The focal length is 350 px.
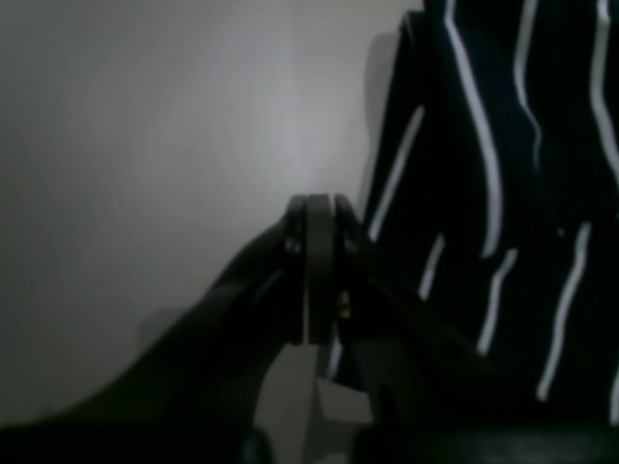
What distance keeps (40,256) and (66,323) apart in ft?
0.13

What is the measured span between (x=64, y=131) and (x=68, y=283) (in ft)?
0.27

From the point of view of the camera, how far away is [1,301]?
19.0 cm

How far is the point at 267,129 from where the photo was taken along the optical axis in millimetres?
161

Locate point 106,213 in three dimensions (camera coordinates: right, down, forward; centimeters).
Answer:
(-10.3, -0.9, 17.9)

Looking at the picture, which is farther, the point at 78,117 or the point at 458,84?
the point at 78,117

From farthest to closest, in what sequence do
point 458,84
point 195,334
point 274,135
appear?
1. point 274,135
2. point 458,84
3. point 195,334

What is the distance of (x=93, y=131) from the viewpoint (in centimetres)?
18.4

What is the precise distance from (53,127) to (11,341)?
0.384 ft

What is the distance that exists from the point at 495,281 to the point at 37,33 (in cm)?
27.0

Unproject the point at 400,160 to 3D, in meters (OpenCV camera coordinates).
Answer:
(0.037, -0.029, 0.144)

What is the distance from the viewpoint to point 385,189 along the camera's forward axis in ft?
0.48

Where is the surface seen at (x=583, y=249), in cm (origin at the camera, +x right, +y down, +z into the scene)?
(10.8, 0.7, 13.4)

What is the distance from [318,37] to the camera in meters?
0.16

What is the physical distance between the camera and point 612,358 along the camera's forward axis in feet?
0.43

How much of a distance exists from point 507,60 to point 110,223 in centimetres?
18.8

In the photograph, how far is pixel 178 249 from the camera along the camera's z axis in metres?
0.17

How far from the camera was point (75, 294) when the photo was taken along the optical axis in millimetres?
180

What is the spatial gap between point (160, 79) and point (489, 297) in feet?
0.60

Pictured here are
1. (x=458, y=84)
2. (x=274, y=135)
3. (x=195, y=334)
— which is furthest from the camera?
(x=274, y=135)

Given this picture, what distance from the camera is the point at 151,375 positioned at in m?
0.06

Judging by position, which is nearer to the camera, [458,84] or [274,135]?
[458,84]
